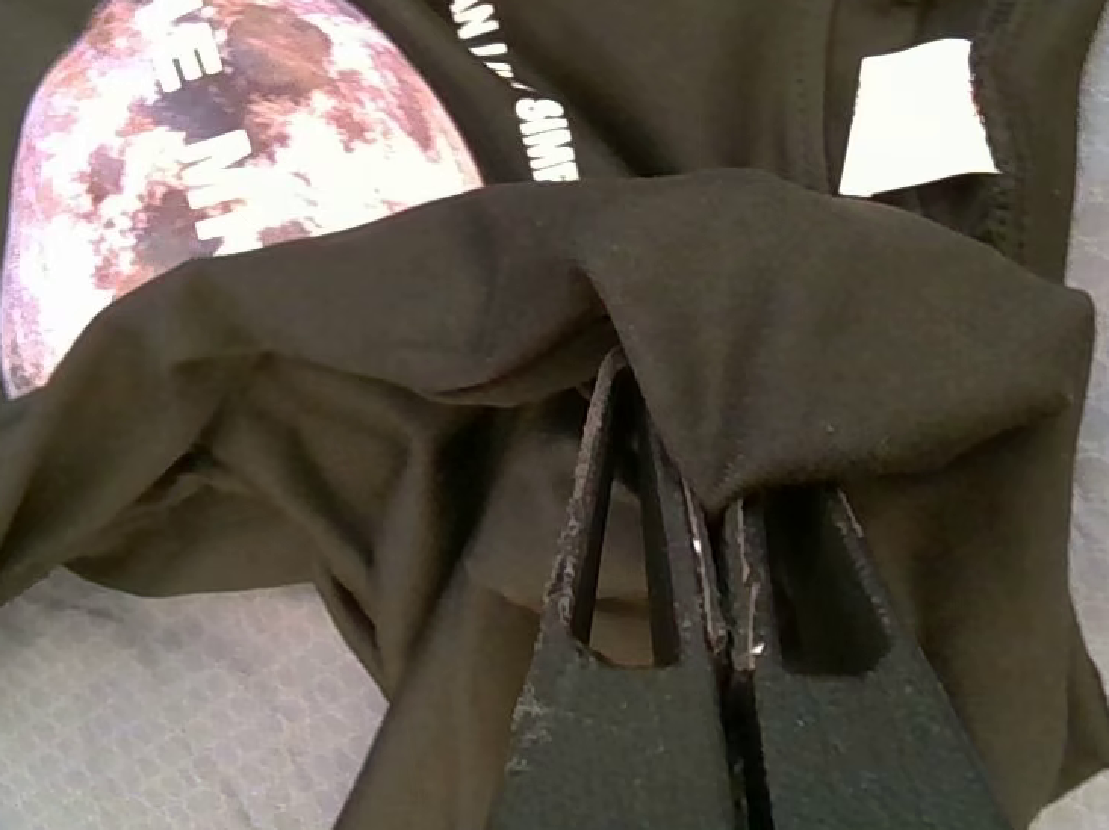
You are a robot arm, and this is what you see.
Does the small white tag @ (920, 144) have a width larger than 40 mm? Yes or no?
No.
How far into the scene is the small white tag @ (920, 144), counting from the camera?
Around 170 mm.
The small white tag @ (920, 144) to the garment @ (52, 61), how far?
Around 203 mm.
